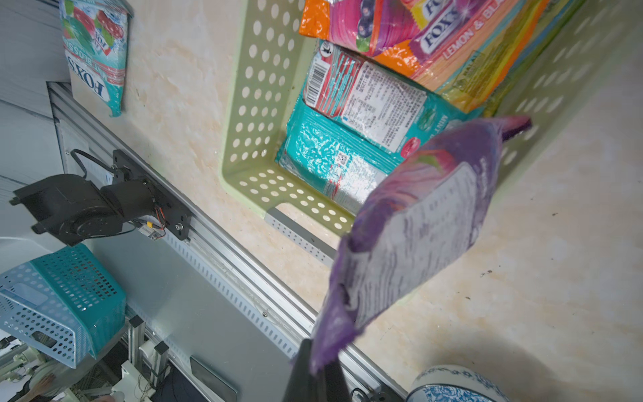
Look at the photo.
Input: From the viewpoint of this shot, is the surface at (430, 58) under 10in away? Return a boolean.
Output: True
Input: From the viewpoint of this shot, is the surface at (470, 14) under 10in away? Return a boolean.
Output: True
Input: From the viewpoint of this shot, is the surface at (74, 142) under 36in away? Return a boolean.
Output: True
Input: From the viewpoint of this shot, is the surface at (334, 46) under 20in away? Return a boolean.
Output: True
Input: From the viewpoint of this shot, is the surface at (432, 88) under 3.5in away? Return a boolean.
Output: False
Input: From the viewpoint of this shot, is the surface at (440, 103) under 20in away? Return a boolean.
Output: True
Input: Find the depth of the surface at (513, 98). Reply in plain English.
Output: Looking through the camera, the surface at (513, 98) is about 6.5in away.
Input: The surface at (74, 142) and the surface at (432, 88): distance? Reply in plain English.
Output: Between the surface at (74, 142) and the surface at (432, 88), the distance is 28.1in.
